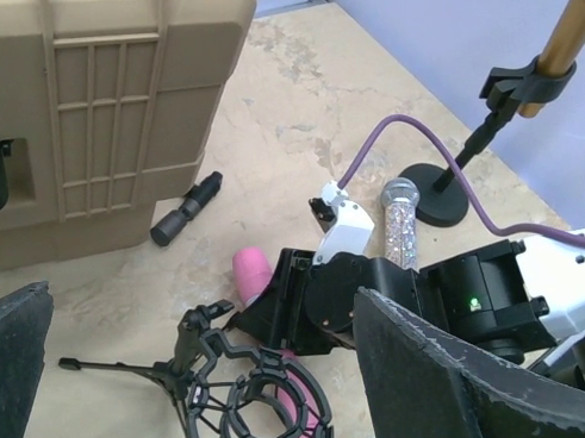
> Is the spot at (209, 275) in excess of 30 cm from the lens? Answer yes or no.
yes
> the depth at the spot at (39, 298) in cm?
approximately 12.8 cm
> What's the 3D distance the spot at (344, 118) to the spot at (294, 55) in cm?
approximately 16.0 cm
> Could you tell me how far apart the spot at (104, 255) and the spot at (39, 298) really are in cm?
approximately 47.4 cm
> Is the separation between the spot at (104, 255) and the camera under 140 cm? Answer yes or no.
yes
> For this photo, is the spot at (294, 55) or the spot at (88, 412) closer to the camera?
the spot at (88, 412)
> Estimate the distance from the camera to the spot at (446, 119). Report lengths in cm.
approximately 91.3 cm
> Depth reading at the spot at (344, 118) in cm?
approximately 83.8 cm
